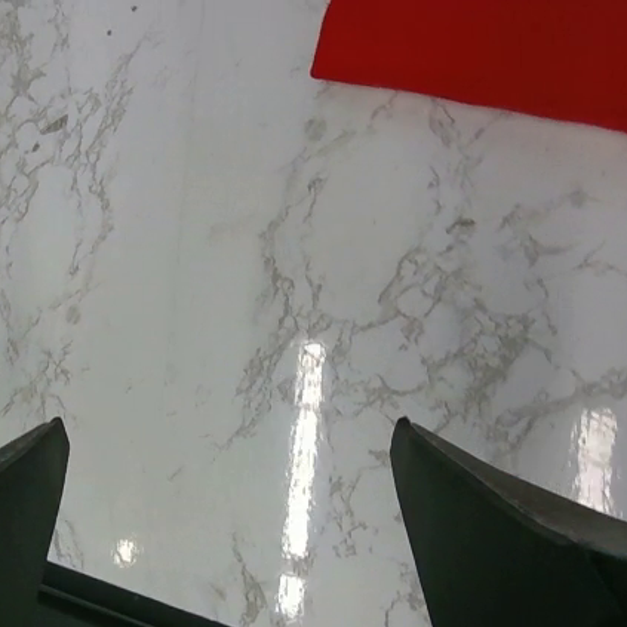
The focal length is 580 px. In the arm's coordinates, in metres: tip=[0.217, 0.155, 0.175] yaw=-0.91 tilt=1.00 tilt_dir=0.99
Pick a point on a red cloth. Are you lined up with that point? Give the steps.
Red cloth: at (617, 64)
Where the gripper would land if it went straight down: (375, 409)
Error right in the picture ≈ 0.110 m
Error up in the picture ≈ 0.148 m
Picture right, in the arm's axes = (cos(yaw), sin(yaw)) = (cos(-0.91), sin(-0.91)) = (0.614, -0.790)
Picture up, in the arm's axes = (-sin(yaw), cos(yaw)) = (0.790, 0.614)
Move = error right × picture right + error up × picture up = 0.110 × (0.614, -0.790) + 0.148 × (0.790, 0.614) = (0.184, 0.004) m
New position = tip + move = (0.217, 0.155) + (0.184, 0.004) = (0.401, 0.159) m
Length of the move = √(0.184² + 0.004²) = 0.184 m
Lined up (within 0.02 m)? 0.184 ≥ 0.02, so no
